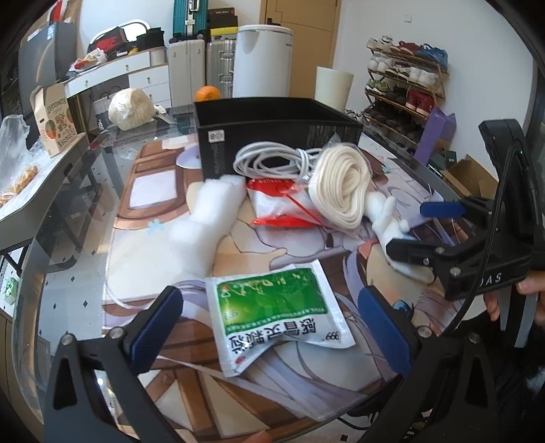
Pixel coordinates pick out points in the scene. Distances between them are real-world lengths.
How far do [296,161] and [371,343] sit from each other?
0.516ft

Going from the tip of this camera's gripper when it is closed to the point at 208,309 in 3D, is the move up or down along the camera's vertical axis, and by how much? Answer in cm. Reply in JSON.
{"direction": "down", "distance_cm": 2.0}

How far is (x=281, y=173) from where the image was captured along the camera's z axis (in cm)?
18.4

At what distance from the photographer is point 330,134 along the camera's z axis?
0.198 metres

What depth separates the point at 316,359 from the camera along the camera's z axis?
4.22 inches

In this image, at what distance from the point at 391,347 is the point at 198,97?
550 millimetres

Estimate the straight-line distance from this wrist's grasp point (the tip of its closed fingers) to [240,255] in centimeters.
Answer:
3.9

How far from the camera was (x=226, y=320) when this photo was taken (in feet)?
0.367

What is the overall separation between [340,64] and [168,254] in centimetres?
269.7

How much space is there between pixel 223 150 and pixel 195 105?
0.107 m

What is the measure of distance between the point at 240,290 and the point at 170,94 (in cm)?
183.1

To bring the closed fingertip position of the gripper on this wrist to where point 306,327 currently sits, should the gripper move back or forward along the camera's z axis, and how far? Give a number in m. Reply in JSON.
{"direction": "back", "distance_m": 0.024}

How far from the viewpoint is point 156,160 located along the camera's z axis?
0.255 meters

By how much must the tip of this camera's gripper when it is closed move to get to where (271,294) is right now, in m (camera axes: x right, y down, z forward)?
(0.000, 0.009, -0.002)

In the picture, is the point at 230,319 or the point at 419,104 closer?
the point at 230,319

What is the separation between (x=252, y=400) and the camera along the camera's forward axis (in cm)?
8.7

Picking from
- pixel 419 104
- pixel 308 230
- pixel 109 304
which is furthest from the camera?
pixel 419 104

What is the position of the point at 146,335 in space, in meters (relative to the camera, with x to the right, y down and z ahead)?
(-0.051, 0.044, 0.065)

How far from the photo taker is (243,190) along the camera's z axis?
18.5 cm

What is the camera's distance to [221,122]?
0.255 meters

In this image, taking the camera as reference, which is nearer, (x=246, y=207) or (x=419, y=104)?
(x=246, y=207)

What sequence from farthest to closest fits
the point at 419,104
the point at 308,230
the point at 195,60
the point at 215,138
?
the point at 195,60
the point at 419,104
the point at 308,230
the point at 215,138

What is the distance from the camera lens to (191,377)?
0.302 feet

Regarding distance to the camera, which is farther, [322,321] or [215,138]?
[215,138]

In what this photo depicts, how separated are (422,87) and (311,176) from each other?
153.4 centimetres

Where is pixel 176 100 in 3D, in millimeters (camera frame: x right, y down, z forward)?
(-782, -1046, 1369)

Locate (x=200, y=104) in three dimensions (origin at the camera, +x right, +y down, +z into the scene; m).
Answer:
(-0.091, -0.158, 0.227)
